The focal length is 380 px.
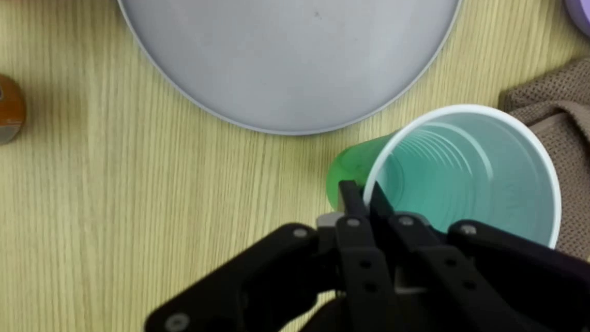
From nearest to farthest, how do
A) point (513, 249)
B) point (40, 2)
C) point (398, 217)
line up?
point (513, 249) → point (398, 217) → point (40, 2)

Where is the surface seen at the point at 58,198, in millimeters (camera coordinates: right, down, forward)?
(-189, 26, 300)

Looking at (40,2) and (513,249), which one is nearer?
(513,249)

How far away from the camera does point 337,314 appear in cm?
9.0

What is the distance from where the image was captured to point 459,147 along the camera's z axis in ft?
0.671

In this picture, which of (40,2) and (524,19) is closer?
(40,2)

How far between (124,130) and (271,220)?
0.453ft

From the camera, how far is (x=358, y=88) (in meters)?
0.310

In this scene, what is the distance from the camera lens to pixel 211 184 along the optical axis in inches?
12.26

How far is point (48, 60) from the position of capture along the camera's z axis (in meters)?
0.285

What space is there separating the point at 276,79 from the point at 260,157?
64mm

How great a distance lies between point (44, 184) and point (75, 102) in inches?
2.77

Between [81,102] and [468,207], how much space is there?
282 mm

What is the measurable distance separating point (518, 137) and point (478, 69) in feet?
0.609

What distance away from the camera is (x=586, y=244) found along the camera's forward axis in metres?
0.329

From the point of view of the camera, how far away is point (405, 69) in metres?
0.311

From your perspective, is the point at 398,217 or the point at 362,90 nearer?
the point at 398,217

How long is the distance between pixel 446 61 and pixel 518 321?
11.05 inches

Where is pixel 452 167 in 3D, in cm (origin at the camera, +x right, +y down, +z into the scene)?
(9.2, 0.1, 22.2)

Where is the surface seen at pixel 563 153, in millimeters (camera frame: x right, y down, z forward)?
(221, -10, 316)

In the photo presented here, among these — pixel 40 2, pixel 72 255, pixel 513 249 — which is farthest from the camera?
pixel 72 255

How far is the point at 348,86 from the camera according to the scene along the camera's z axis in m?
0.309

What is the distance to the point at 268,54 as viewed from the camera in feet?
0.983
